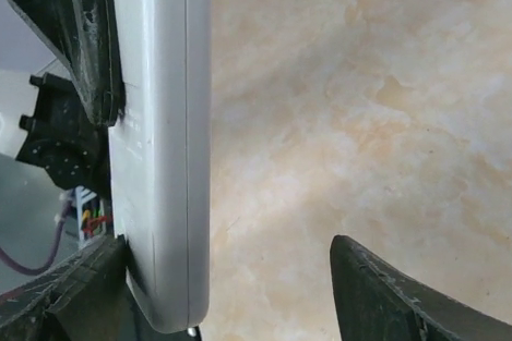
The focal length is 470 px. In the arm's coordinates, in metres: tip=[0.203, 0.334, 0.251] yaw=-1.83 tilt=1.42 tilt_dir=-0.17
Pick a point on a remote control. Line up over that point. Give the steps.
Remote control: at (163, 135)
Going straight down, the gripper lands at: (225, 246)
Offset right in the picture ≈ 0.012 m, ignoring height (the point only appears left of the landing spot because of the viewpoint)
Offset up in the picture ≈ 0.007 m
Picture right, in the arm's axes = (cos(yaw), sin(yaw)) = (cos(-1.83), sin(-1.83)) = (-0.256, -0.967)
Picture up, in the arm's axes = (-sin(yaw), cos(yaw)) = (0.967, -0.256)
Move = offset right × picture right + offset up × picture up = 0.012 × (-0.256, -0.967) + 0.007 × (0.967, -0.256) = (0.004, -0.013) m
New position = tip + move = (0.203, 0.334) + (0.004, -0.013) = (0.207, 0.321) m
Distance to move = √(0.004² + (-0.013)²) = 0.014 m
Lined up before the move (within 0.02 m)? 0.014 < 0.02, so yes
